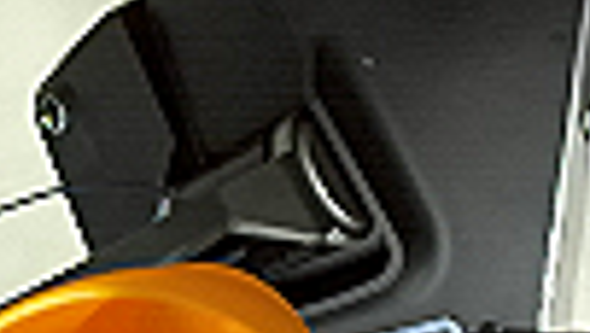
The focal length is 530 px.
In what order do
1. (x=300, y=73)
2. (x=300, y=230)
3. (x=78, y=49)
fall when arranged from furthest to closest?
1. (x=78, y=49)
2. (x=300, y=73)
3. (x=300, y=230)

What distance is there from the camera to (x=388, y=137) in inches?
18.22

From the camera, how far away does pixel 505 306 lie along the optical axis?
0.45 meters

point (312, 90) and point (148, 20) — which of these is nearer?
point (312, 90)

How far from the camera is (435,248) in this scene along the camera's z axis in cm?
46.0

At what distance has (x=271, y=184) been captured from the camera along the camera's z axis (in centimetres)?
39.8

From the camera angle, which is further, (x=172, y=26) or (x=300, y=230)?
(x=172, y=26)

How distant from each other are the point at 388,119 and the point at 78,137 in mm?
434

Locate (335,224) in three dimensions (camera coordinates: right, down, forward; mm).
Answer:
(32, 46, 424)

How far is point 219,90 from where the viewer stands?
607 millimetres

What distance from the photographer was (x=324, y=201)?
1.380 feet

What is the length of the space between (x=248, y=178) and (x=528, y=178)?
217 millimetres

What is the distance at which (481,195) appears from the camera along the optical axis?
440 millimetres

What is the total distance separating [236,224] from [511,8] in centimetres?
26.3

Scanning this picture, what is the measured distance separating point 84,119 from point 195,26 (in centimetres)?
20.2

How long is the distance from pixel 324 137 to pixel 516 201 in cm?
15.9

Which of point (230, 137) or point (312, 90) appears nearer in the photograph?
point (312, 90)

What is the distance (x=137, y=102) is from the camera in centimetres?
62.8

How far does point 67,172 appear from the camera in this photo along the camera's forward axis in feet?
2.33

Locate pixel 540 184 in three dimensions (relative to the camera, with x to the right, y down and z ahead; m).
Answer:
(0.186, 0.013, 0.423)

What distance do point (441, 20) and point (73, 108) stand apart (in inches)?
19.02

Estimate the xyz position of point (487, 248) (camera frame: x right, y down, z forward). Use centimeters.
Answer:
(15.5, 6.7, 44.5)

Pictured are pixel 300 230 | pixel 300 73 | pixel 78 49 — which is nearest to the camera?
pixel 300 230
